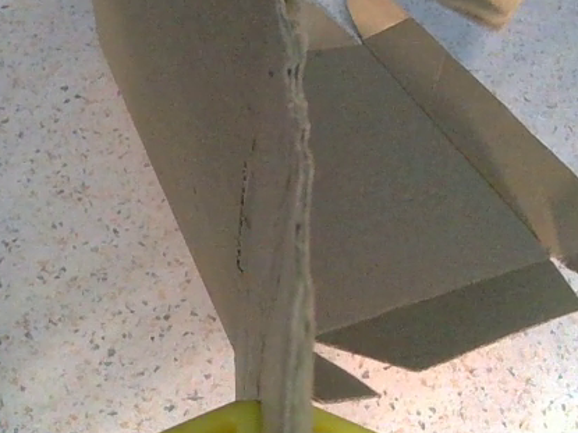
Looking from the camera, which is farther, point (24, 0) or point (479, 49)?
point (479, 49)

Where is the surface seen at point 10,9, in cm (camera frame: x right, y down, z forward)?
(-16.3, -12.2, 31.0)

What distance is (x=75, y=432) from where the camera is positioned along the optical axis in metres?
0.212

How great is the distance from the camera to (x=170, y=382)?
0.232 m

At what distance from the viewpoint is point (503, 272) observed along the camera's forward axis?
0.301 metres

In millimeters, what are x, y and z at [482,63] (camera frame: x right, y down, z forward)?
(139, -110, 402)

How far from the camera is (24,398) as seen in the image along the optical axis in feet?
0.698

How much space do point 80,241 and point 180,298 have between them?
2.17 inches

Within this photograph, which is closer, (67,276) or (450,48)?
(67,276)

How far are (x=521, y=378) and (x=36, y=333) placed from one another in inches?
9.32

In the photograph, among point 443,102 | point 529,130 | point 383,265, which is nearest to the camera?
point 383,265

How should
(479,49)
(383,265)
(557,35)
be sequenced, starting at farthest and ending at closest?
(557,35)
(479,49)
(383,265)

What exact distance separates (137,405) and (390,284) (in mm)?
137

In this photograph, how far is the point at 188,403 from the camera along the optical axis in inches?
9.06

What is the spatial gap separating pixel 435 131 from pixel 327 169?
79mm

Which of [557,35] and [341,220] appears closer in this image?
[341,220]

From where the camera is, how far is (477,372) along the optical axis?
0.904ft

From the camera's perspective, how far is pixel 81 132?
282 mm

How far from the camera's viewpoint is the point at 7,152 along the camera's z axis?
0.868 ft

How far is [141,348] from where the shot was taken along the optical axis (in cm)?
23.6

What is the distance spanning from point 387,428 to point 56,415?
0.478ft

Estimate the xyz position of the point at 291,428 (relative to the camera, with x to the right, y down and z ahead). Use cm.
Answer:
(0.0, 2.7, 6.8)

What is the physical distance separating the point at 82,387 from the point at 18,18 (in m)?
0.218
